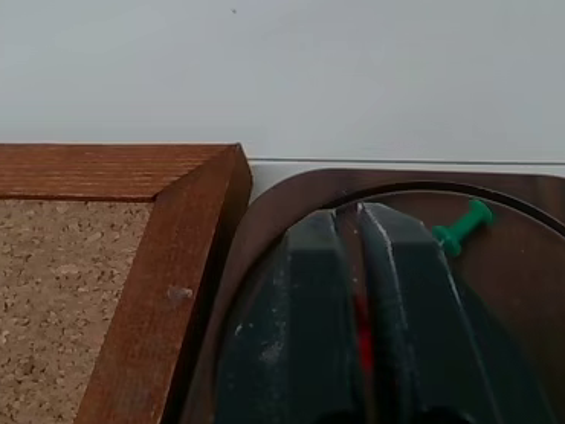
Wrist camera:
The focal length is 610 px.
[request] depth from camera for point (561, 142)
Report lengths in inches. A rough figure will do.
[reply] roughly 6 in
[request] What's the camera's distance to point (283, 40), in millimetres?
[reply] roughly 201 mm
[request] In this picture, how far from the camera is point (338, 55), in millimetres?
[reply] roughly 191 mm
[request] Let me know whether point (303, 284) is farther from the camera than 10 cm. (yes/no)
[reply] no
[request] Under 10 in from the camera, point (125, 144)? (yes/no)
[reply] yes
